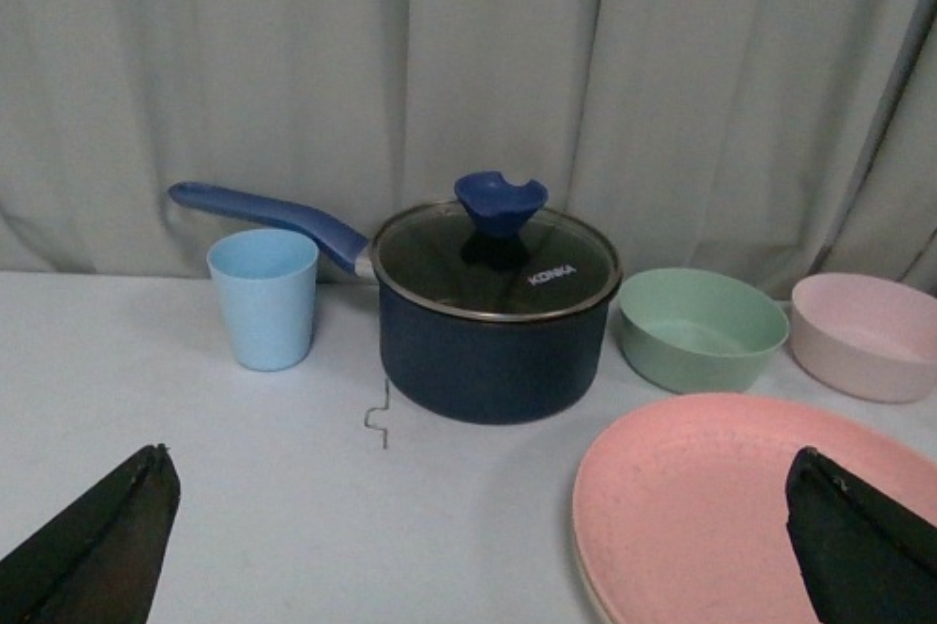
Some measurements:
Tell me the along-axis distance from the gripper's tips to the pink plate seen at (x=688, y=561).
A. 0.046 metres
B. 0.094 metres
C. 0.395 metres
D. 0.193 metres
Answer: D
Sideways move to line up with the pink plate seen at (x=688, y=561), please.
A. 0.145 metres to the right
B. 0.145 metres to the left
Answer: A
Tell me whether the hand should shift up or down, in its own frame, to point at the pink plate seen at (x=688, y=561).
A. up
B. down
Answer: B
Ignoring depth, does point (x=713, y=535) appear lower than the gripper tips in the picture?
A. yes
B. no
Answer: A
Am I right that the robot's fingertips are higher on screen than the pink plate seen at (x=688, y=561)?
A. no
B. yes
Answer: B
